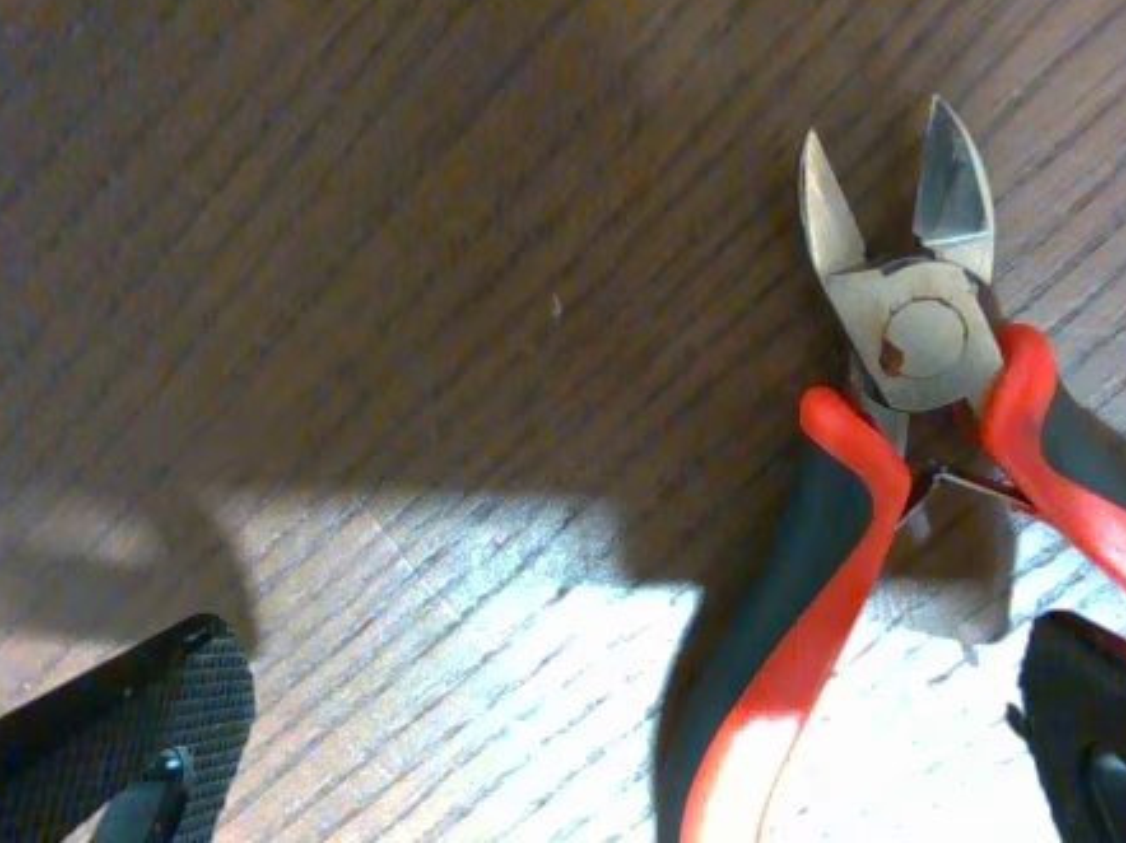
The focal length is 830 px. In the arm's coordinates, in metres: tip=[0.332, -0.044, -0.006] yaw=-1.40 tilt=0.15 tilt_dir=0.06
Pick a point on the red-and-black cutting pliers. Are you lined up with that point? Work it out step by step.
Red-and-black cutting pliers: pixel (941, 357)
Going straight down, the gripper lands at: (616, 646)
Gap right in the picture ~ 0.031 m
Gap up in the picture ~ 0.039 m
Picture right, in the arm's axes = (cos(yaw), sin(yaw)) = (cos(-1.40), sin(-1.40)) = (0.170, -0.985)
Picture up, in the arm's axes = (-sin(yaw), cos(yaw)) = (0.985, 0.170)
Move = gap right * picture right + gap up * picture up = 0.031 * (0.170, -0.985) + 0.039 * (0.985, 0.170) = (0.044, -0.024) m
Goal = tip + move = (0.332, -0.044) + (0.044, -0.024) = (0.376, -0.068) m
Length of the move = sqrt(0.044**2 + (-0.024)**2) = 0.050 m
Lined up (within 0.02 m)? 0.050 >= 0.02, so no
